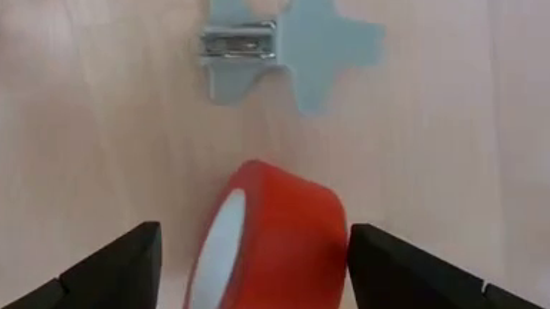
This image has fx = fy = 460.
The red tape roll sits 0.01 m from the gripper's fingertips.
